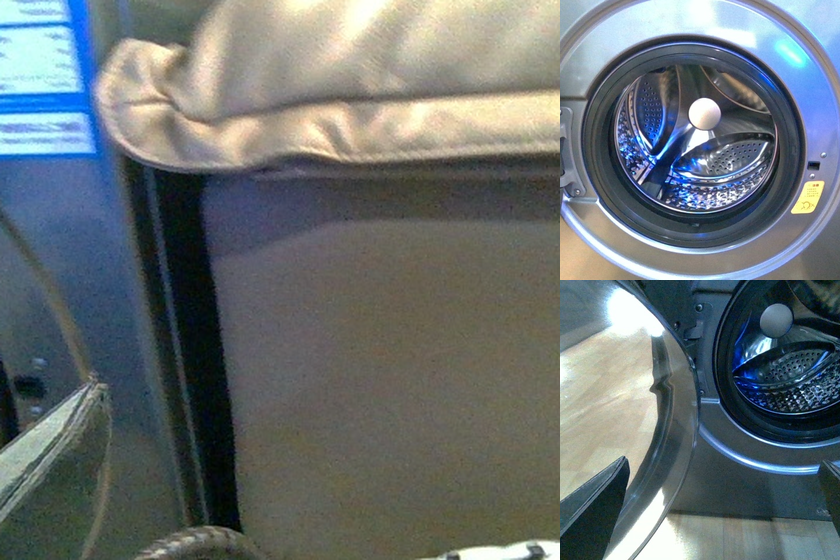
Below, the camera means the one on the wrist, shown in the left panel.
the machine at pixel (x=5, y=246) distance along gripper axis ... 8.1 inches
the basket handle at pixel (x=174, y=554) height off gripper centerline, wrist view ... Down 5.6 inches
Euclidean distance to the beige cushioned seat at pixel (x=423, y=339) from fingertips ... 9.3 inches
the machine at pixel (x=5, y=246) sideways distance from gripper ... Left 6.4 inches
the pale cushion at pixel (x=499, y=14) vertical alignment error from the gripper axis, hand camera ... Up 1.1 inches
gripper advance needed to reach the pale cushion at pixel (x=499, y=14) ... 7.6 inches
